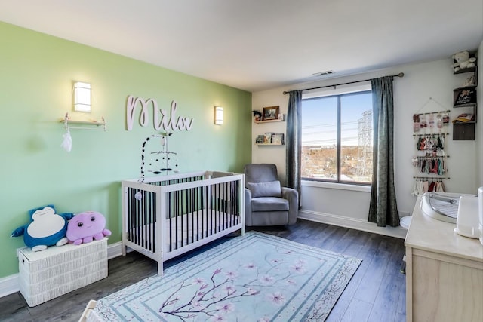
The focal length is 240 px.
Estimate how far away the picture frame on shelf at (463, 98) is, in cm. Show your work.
Opposite edges: (453, 96), (476, 96)
Real size ~ 27.0 cm
Apparent size = 476 - 453 = 23 px
Distance = focal length * real size / apparent size = 240 * 27.0 / 23 = 281.7 cm
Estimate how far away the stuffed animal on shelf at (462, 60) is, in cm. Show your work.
Opposite edges: (451, 58), (476, 58)
Real size ~ 27.8 cm
Apparent size = 476 - 451 = 25 px
Distance = focal length * real size / apparent size = 240 * 27.8 / 25 = 266.9 cm
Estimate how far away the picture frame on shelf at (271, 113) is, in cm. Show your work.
Opposite edges: (262, 112), (279, 112)
Real size ~ 31.7 cm
Apparent size = 279 - 262 = 17 px
Distance = focal length * real size / apparent size = 240 * 31.7 / 17 = 447.5 cm
